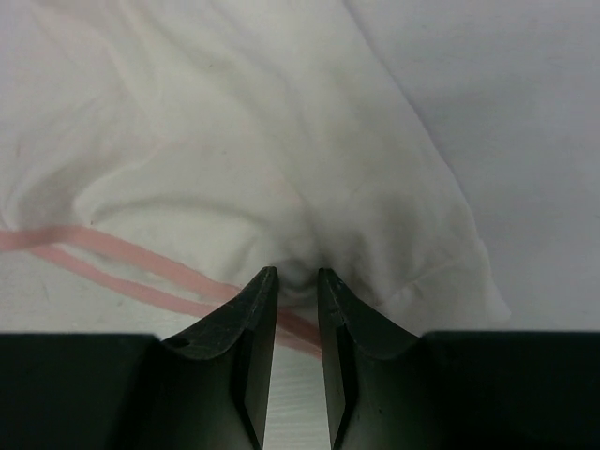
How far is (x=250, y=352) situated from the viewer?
0.081 m

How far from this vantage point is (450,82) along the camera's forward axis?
13.3 centimetres

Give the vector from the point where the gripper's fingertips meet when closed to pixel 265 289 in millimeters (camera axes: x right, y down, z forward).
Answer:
(-7, 2, -32)

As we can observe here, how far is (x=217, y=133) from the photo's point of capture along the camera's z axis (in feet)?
0.469

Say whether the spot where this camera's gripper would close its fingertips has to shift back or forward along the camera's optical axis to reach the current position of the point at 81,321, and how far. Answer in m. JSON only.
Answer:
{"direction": "forward", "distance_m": 0.019}

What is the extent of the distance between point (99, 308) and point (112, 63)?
4.16 inches

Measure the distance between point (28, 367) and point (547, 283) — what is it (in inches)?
6.54

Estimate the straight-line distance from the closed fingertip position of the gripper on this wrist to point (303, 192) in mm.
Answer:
32

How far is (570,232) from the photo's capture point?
5.49 inches

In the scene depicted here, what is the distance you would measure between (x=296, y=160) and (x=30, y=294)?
138 mm

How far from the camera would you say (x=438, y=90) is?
0.439ft

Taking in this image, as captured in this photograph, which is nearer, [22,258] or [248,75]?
[248,75]

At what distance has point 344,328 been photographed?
0.083 m

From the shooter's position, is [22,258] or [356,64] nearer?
[356,64]

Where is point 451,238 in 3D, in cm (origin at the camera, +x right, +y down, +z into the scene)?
(5.9, 0.6, 14.2)

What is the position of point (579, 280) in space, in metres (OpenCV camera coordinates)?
(0.110, 0.022, 0.143)

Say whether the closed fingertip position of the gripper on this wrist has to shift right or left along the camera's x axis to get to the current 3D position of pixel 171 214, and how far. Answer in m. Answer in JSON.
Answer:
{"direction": "left", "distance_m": 0.050}

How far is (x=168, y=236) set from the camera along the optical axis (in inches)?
6.14

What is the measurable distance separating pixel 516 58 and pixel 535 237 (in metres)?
0.067

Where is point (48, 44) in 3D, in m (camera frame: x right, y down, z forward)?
(-0.099, -0.071, 0.144)

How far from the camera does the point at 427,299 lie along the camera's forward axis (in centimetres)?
14.8

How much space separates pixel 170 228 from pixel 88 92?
0.063m

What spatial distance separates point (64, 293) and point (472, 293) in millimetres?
178

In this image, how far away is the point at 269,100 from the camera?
138 millimetres
